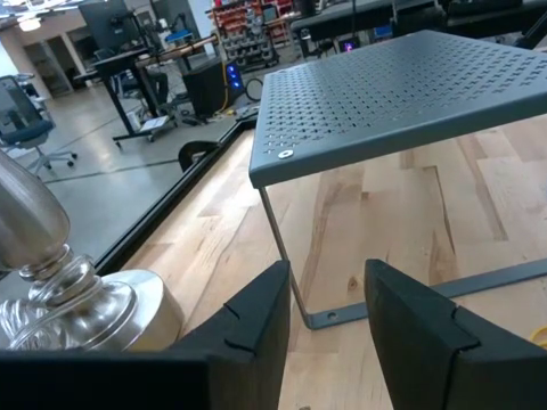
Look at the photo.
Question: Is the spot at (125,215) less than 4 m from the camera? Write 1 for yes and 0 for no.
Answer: 1

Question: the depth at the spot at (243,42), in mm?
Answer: 5186 mm

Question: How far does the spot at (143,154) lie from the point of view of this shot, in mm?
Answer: 4102 mm

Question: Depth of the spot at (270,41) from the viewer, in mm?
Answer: 5369 mm

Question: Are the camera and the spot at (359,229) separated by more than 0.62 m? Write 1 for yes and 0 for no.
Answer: 0

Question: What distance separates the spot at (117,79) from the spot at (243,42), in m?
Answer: 1.753 m

